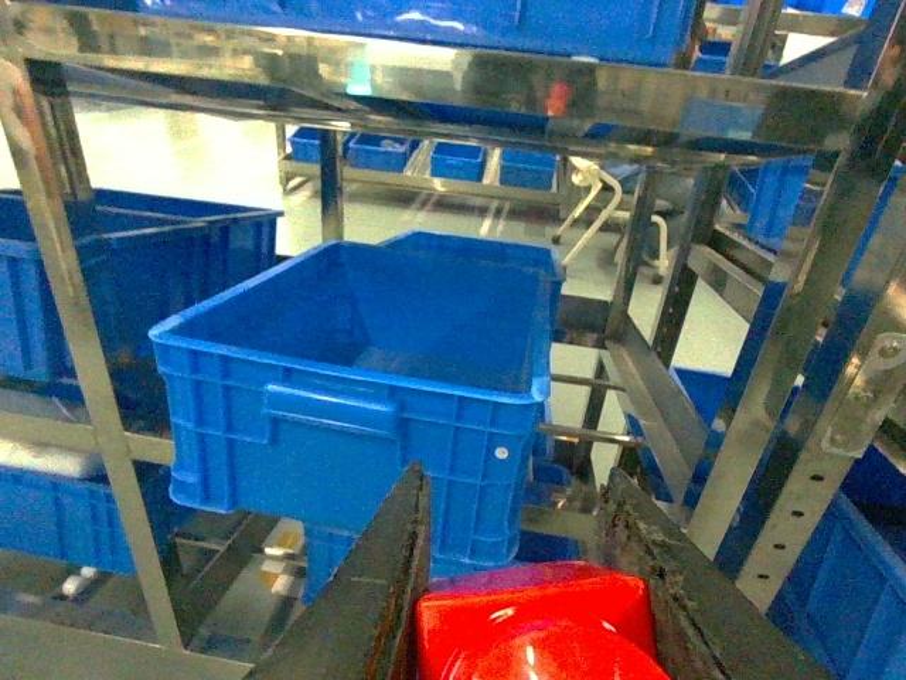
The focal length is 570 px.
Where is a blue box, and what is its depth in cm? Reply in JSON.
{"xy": [309, 395], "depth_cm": 43.6}
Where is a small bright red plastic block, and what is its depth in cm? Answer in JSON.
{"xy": [555, 619], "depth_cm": 7.0}
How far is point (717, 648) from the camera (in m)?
0.063
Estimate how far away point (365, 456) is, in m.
0.454
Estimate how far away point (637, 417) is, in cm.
87.6
